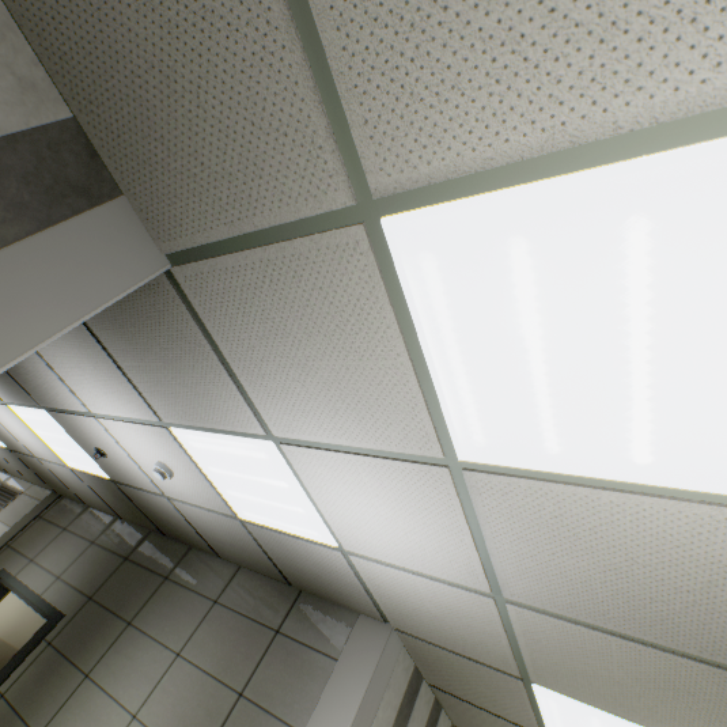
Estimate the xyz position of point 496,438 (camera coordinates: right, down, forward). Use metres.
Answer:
(0.46, 0.26, 1.49)

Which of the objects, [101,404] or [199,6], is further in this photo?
[101,404]

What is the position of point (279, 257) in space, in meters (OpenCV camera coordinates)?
(-0.28, -0.35, 1.45)

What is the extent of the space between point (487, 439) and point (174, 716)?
353cm

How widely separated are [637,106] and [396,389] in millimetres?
1017

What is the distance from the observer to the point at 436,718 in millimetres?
3917

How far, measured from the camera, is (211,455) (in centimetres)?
278

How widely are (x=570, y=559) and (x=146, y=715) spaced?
3604 mm

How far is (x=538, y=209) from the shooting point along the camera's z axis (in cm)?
100

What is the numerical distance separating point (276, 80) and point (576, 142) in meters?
0.72

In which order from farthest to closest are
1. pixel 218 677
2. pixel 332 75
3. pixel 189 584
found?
1. pixel 189 584
2. pixel 218 677
3. pixel 332 75

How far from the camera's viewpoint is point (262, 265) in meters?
1.51

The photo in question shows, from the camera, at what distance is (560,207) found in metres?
0.98

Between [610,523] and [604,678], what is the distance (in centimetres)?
133

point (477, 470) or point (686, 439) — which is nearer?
point (686, 439)

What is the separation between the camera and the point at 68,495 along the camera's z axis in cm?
622

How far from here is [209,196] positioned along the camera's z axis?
4.70 ft

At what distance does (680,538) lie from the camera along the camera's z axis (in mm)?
1389

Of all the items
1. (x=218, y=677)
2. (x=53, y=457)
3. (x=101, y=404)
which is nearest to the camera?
(x=101, y=404)

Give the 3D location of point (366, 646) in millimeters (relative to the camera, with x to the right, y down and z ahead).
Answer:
(18, 2111, 3138)

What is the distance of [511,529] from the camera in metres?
1.77

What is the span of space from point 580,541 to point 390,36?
1.69 meters

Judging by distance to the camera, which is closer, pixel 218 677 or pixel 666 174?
pixel 666 174
